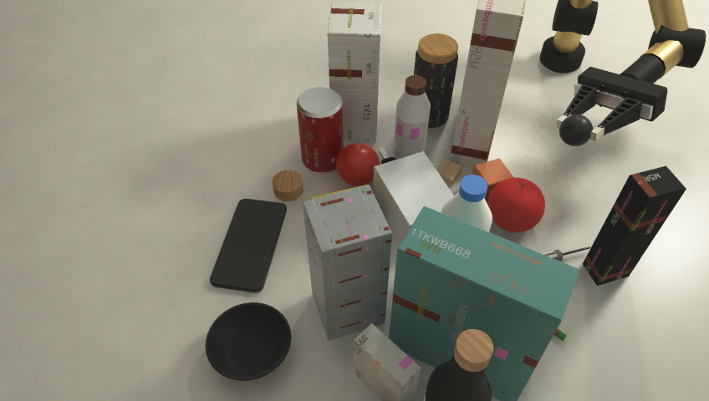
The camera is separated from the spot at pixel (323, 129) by 84.0 cm.
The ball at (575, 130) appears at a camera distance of 77.7 cm.
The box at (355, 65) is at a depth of 84.5 cm.
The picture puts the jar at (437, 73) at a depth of 88.8 cm.
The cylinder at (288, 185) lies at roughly 87.1 cm from the camera.
